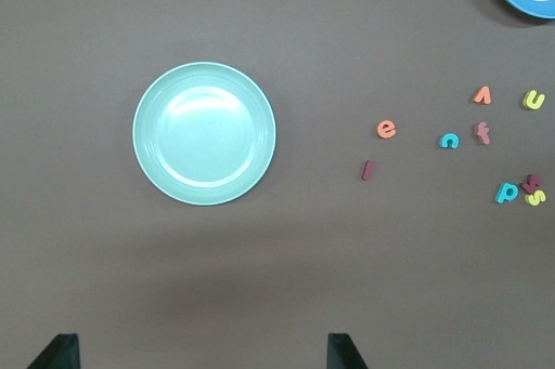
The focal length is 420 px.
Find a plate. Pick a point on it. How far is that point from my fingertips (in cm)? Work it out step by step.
Where the fingertips would meet: pixel (204, 343), depth ≈ 16.4 cm
Plate: pixel (204, 122), depth ≈ 59.8 cm
Forward = object depth - fingertip depth = 59.8 - 16.4 = 43.4 cm
Right of the fingertips ≈ -2.7 cm
Down from the fingertips ≈ -15.0 cm
Straight-line distance = √(forward² + right² + down²) = √(43.4² + (-2.7)² + (-15.0)²) = 46.0 cm
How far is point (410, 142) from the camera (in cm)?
61.2
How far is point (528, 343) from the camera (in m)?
0.652
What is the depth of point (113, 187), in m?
0.613
